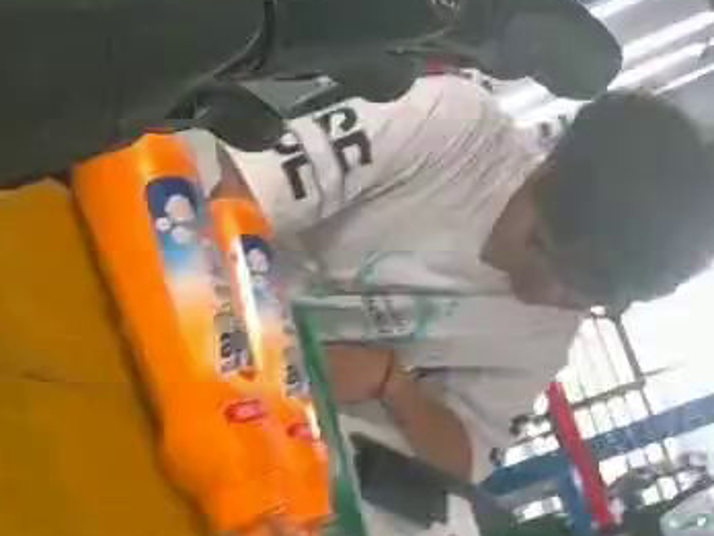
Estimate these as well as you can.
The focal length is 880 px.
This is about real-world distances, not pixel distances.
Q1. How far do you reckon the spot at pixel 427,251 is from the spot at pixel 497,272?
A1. 9.0 centimeters

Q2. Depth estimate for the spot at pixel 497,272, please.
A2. 108.0 centimeters

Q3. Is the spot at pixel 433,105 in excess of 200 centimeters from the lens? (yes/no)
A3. No

